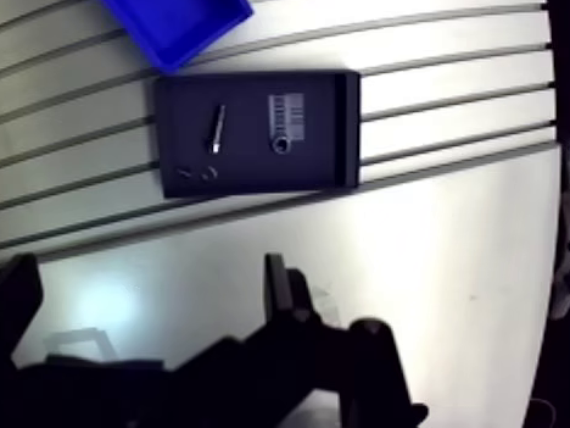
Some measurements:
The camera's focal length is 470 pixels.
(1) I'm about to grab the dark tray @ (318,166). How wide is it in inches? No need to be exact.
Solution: Side to side, the width of the dark tray @ (318,166) is about 5in.
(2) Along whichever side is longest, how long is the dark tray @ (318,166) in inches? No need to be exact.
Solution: Physically, the dark tray @ (318,166) is about 8in in length.
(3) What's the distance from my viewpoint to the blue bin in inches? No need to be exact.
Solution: The blue bin lies at roughly 17in from the camera.
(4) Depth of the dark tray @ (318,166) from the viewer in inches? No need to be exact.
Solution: Seen from the camera, the dark tray @ (318,166) lies at a depth of 20in.
